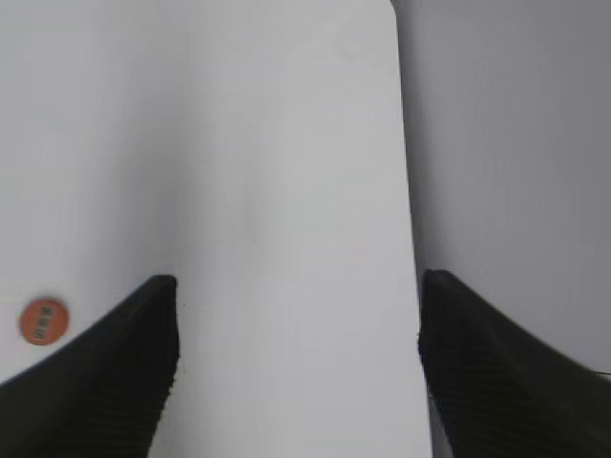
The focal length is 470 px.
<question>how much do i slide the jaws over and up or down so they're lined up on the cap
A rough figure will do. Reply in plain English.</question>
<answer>The offset is 6 in to the left and 5 in down.</answer>
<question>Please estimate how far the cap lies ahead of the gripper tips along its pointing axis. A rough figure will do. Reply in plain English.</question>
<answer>Still 6 in.</answer>
